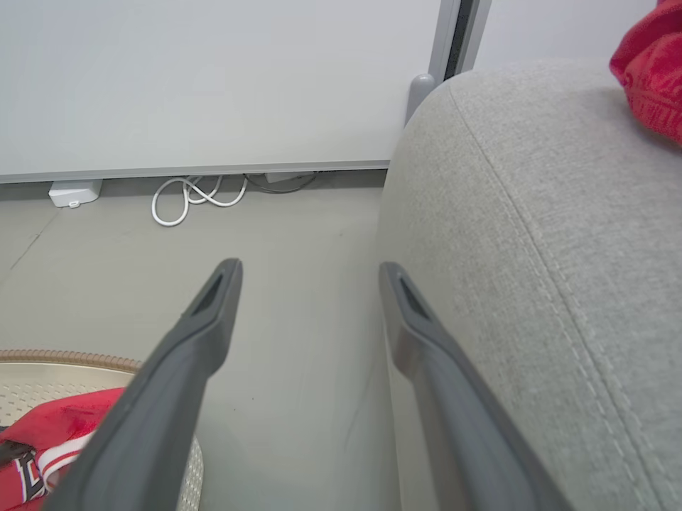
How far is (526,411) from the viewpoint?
138mm

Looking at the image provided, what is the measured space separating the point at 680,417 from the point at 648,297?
43 mm

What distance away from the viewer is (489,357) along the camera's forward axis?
0.16m

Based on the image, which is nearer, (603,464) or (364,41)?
(603,464)

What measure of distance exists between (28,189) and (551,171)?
98.6cm

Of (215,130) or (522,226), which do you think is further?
(215,130)

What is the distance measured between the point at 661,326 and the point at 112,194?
86.2 cm

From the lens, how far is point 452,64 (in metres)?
0.57

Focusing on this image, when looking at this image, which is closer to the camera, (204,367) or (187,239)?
(204,367)

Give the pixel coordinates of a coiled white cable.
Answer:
(195, 198)

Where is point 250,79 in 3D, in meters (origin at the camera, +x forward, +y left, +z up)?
(0.549, 0.149, 0.287)

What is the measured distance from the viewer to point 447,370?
0.224 feet

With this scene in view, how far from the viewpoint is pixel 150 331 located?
1.622 feet

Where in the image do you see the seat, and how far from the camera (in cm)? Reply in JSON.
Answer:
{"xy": [607, 248], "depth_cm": 15.1}

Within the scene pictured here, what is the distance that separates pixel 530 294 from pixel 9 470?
0.35 metres

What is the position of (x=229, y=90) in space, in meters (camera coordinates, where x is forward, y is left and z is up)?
(0.557, 0.187, 0.275)

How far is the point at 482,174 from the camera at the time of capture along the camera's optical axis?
21.8 cm

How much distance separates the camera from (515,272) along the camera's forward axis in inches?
6.61

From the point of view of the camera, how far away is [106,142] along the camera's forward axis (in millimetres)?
601
